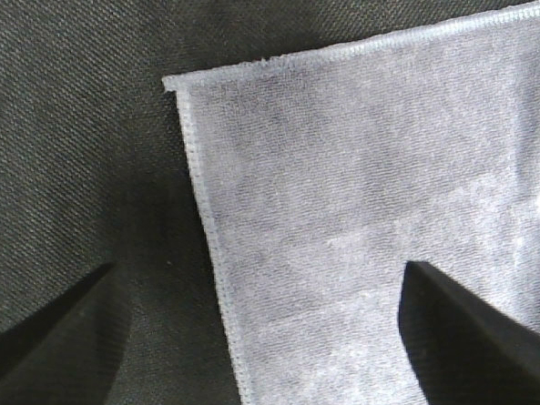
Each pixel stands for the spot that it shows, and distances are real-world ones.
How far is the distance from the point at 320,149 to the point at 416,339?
0.083 metres

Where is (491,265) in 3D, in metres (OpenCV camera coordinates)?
(0.093, 0.026, 0.194)

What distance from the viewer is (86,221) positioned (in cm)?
16.5

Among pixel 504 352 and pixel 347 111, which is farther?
pixel 347 111

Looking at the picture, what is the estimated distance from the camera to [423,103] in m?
0.178

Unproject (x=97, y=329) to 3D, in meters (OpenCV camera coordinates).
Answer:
(-0.037, 0.027, 0.100)

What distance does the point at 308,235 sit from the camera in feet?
0.584

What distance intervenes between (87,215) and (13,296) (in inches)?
1.60

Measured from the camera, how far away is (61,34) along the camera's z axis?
0.155m

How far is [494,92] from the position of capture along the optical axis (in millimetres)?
183

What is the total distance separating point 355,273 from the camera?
183 millimetres

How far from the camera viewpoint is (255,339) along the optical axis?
18.1 centimetres

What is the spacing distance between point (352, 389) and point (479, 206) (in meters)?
0.091

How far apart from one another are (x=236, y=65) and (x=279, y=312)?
0.097 meters

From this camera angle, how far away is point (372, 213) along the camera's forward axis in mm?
181

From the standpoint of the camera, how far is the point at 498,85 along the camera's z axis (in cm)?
18.2

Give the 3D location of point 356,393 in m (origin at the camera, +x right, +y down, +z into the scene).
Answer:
(0.035, 0.078, 0.191)

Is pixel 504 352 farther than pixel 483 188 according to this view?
No

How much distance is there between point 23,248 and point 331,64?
132 mm

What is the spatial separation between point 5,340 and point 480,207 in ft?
0.568
